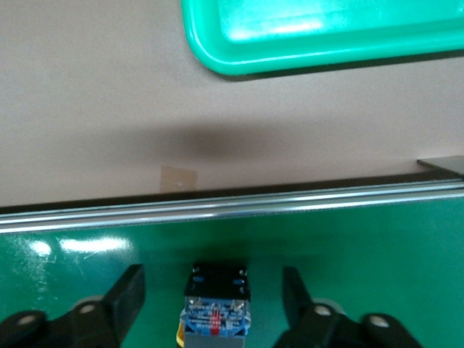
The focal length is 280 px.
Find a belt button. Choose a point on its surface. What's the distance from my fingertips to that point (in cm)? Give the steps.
Where the fingertips would meet: at (215, 277), depth ≈ 16.4 cm
Belt button: at (216, 301), depth ≈ 15.5 cm
Forward = object depth - fingertip depth = 15.5 - 16.4 = -0.9 cm
Right of the fingertips ≈ 0.1 cm
Down from the fingertips ≈ 1.0 cm
Straight-line distance = √(forward² + right² + down²) = √((-0.9)² + 0.1² + 1.0²) = 1.3 cm
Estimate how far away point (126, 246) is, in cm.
16.4
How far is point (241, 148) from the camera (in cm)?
21.7
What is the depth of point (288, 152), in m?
0.217
